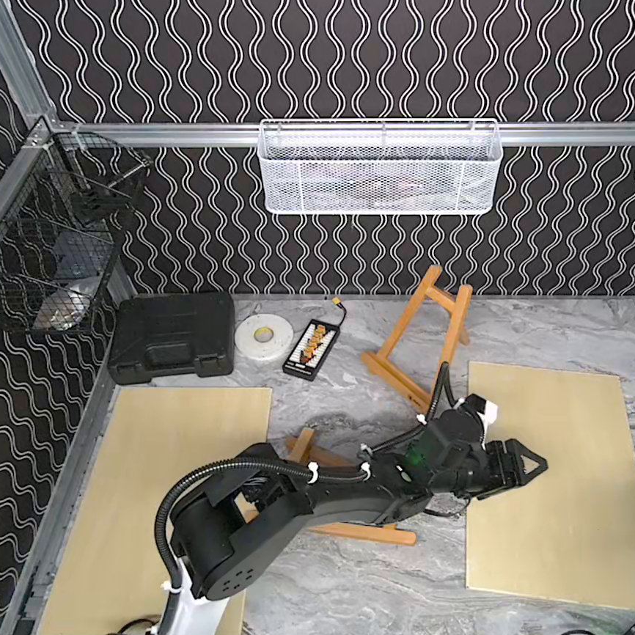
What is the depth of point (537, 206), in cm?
109.8
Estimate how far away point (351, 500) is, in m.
0.59
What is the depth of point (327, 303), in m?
1.25
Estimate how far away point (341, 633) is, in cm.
80.4
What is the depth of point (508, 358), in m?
1.13
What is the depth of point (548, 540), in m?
0.89
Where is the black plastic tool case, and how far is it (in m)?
(156, 337), 1.082 m
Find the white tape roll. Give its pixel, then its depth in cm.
(263, 339), 115.2 cm
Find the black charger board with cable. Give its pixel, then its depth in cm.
(305, 360), 109.8 cm
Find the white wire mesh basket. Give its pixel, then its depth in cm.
(344, 163), 61.0 cm
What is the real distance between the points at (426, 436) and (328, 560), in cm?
31.5
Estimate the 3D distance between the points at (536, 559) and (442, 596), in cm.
16.6
